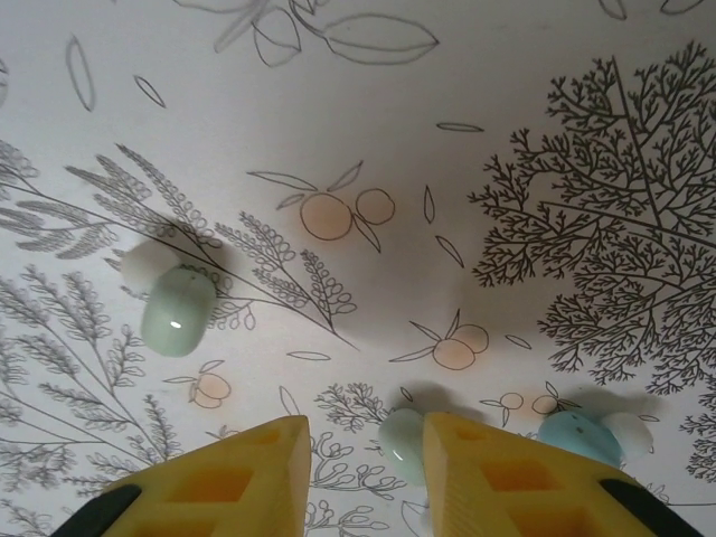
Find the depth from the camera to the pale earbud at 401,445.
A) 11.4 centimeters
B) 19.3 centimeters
A)

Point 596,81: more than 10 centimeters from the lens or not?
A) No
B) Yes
A)

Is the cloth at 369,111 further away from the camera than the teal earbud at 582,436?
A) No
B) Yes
A)

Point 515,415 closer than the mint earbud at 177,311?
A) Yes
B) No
B)

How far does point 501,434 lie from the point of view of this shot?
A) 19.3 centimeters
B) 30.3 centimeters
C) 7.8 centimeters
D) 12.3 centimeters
C)

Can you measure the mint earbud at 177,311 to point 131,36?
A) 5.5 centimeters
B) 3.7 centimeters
A)

